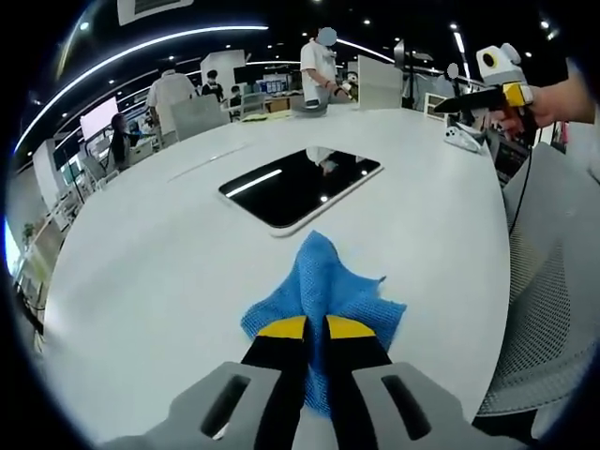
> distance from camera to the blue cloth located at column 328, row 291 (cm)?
12.8 cm
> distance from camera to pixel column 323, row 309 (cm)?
11.8 cm
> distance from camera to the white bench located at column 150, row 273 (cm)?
16.2 cm
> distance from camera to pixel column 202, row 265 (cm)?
17.0 cm
